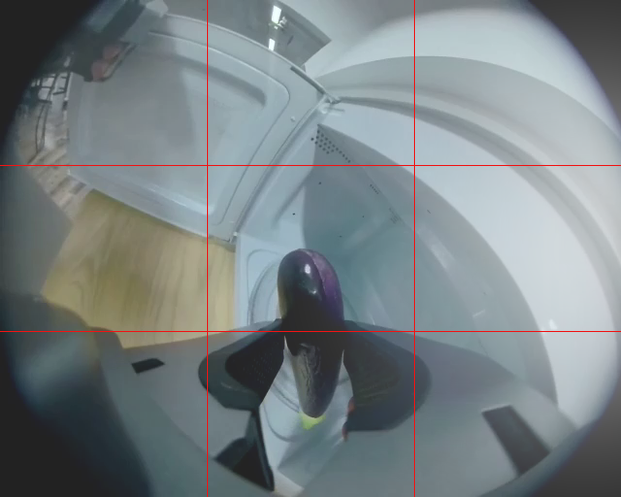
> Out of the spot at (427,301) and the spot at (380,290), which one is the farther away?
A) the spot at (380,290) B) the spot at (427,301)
A
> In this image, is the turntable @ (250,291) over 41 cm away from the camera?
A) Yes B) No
B
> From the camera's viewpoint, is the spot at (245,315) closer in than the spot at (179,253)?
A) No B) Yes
B
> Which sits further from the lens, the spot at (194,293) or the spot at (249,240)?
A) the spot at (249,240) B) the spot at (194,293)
A
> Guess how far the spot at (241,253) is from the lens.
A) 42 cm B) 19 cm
B
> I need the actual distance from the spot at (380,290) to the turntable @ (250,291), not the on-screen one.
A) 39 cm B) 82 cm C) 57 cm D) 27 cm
D
